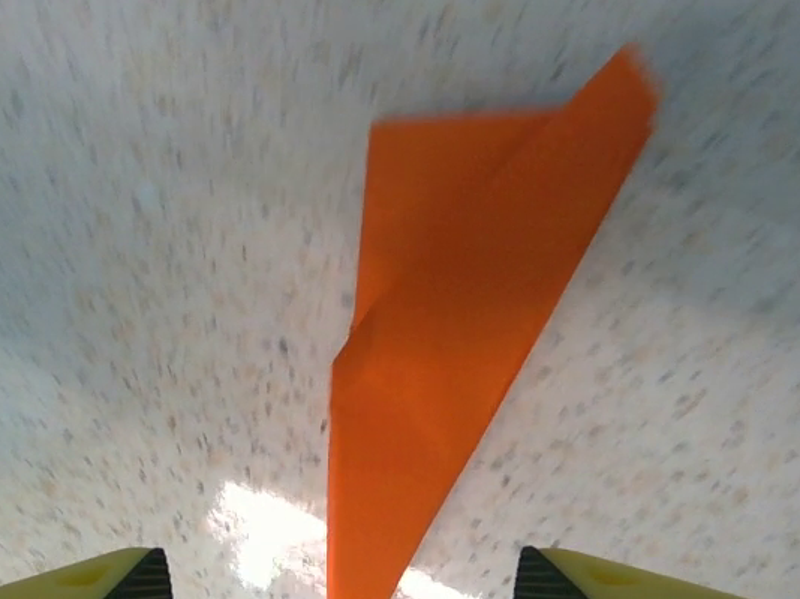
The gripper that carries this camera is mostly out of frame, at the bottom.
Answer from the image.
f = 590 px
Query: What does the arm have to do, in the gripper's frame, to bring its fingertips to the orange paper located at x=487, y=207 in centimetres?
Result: 4.0 cm to the right, 3.8 cm up and 9.5 cm forward
